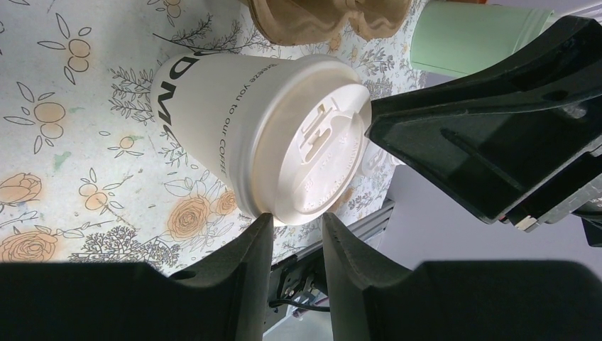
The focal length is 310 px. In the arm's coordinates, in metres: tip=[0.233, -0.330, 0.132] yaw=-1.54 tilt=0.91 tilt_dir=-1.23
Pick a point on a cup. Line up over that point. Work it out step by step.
Cup: pixel (268, 116)
Where the gripper would land: (295, 210)
Offset right in the image ≈ -0.003 m
Offset up in the image ≈ 0.047 m
Image right, in the arm's axes = (cos(yaw), sin(yaw)) = (cos(-1.54), sin(-1.54)) = (0.031, -1.000)
Image up, in the arm's axes = (-sin(yaw), cos(yaw)) = (1.000, 0.031)
Move = offset right × image right + offset up × image up = -0.003 × (0.031, -1.000) + 0.047 × (1.000, 0.031) = (0.047, 0.004) m
Target = tip + move = (0.233, -0.330) + (0.047, 0.004) = (0.280, -0.326) m
Length of the move = √(0.047² + 0.004²) = 0.047 m
Already lined up (within 0.02 m)? 0.047 ≥ 0.02, so no
